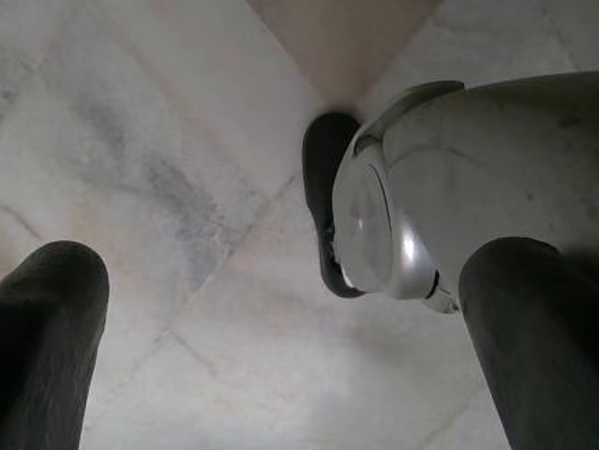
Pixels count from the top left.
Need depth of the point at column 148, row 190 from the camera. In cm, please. 60.3
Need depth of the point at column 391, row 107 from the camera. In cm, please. 29.8
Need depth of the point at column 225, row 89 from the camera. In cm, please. 58.6
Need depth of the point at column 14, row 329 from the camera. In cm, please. 6.8
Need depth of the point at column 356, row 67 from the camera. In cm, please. 58.9
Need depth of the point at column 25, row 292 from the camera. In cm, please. 7.7
